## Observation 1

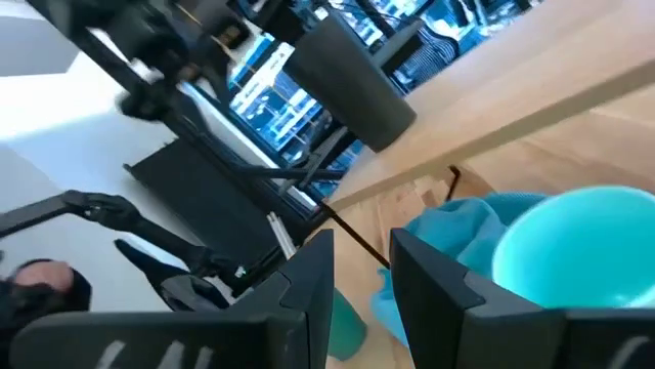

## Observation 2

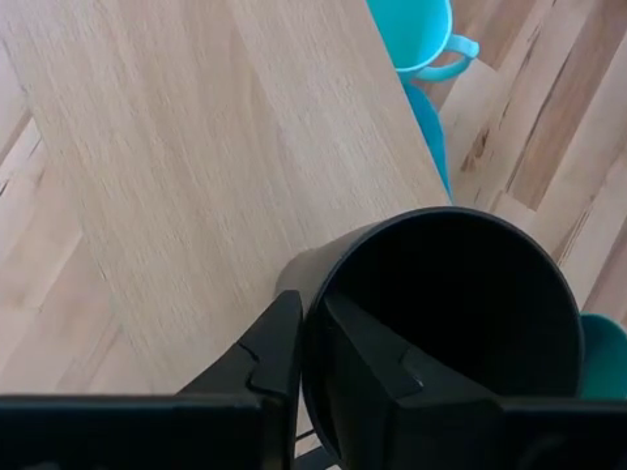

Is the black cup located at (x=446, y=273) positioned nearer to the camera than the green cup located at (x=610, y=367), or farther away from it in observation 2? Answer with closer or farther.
closer
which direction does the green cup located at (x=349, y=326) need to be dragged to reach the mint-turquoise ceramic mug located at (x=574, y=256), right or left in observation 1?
right
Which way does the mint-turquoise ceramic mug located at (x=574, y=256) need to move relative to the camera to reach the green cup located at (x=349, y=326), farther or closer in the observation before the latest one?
farther
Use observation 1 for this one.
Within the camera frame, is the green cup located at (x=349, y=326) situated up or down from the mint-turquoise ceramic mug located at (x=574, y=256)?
down
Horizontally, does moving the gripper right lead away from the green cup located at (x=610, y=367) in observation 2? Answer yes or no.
no
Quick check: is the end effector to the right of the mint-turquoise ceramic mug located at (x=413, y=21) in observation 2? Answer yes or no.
no
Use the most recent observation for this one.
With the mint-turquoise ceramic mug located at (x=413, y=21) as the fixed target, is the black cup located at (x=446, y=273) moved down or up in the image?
up
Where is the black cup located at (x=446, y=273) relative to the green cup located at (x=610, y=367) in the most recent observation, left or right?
left
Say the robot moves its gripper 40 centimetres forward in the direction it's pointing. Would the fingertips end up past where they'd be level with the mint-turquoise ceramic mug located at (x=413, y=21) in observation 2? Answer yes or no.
yes
